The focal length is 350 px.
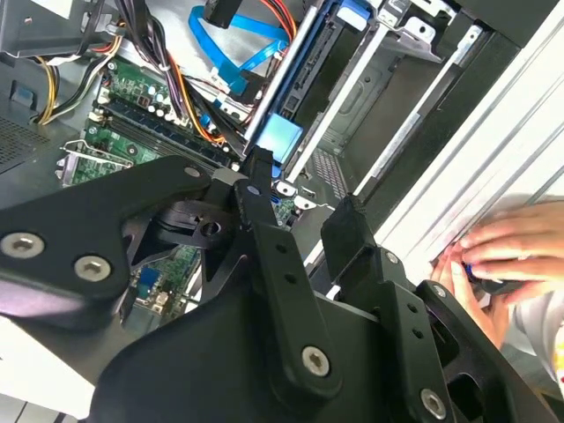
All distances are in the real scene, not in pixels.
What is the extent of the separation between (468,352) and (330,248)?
60 millimetres

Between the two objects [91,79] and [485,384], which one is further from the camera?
[91,79]

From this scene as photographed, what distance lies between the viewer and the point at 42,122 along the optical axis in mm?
350

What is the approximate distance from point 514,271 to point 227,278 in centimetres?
38.8

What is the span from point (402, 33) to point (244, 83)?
0.104m

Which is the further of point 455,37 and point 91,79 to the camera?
point 91,79

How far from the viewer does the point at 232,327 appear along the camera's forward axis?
0.228 feet

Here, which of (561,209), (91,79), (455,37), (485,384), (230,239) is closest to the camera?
(485,384)

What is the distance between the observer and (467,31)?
0.181m

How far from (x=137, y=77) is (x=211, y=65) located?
72 mm

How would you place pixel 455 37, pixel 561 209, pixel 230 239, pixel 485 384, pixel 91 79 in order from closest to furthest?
pixel 485 384 < pixel 230 239 < pixel 455 37 < pixel 91 79 < pixel 561 209

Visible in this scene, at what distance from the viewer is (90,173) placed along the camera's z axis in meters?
0.387

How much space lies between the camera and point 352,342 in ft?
0.260

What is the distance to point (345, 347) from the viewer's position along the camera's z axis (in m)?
0.077

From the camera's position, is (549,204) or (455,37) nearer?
(455,37)

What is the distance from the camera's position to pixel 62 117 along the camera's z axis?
368 millimetres

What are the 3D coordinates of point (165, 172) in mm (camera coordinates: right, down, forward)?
(-33, -11, 99)

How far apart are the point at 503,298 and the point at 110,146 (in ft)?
1.645

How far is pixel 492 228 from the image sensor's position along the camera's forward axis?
399 mm

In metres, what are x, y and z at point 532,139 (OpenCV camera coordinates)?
(0.275, -0.077, 0.377)

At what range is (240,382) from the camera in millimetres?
61

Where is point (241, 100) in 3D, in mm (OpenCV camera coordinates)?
(-18, -51, 161)

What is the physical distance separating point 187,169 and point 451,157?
0.360m
